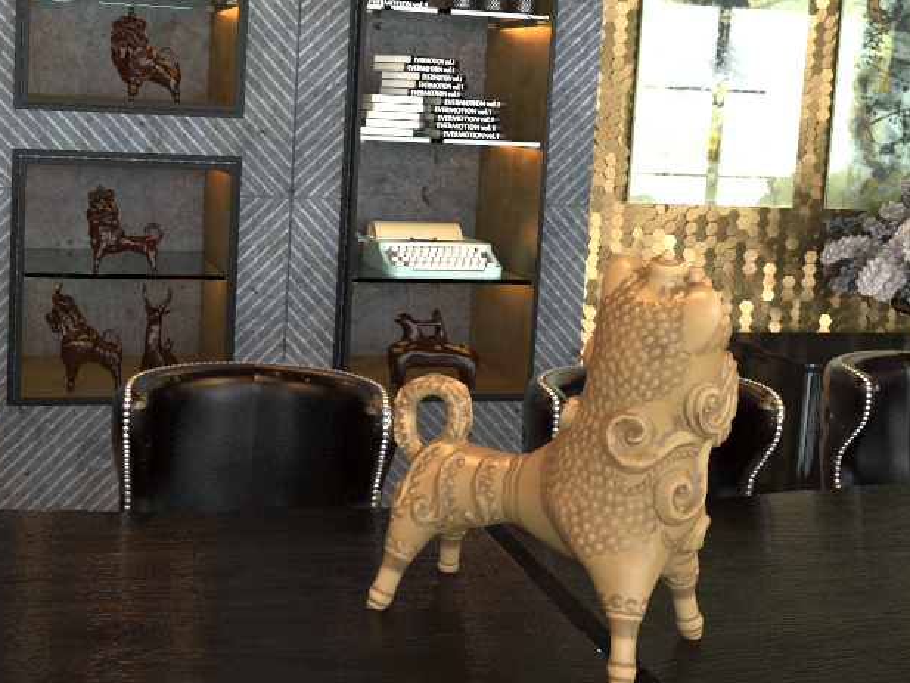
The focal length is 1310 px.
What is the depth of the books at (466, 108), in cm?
475.7
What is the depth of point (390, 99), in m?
4.62
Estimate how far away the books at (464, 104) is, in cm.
475.9
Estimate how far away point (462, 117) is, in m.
4.74
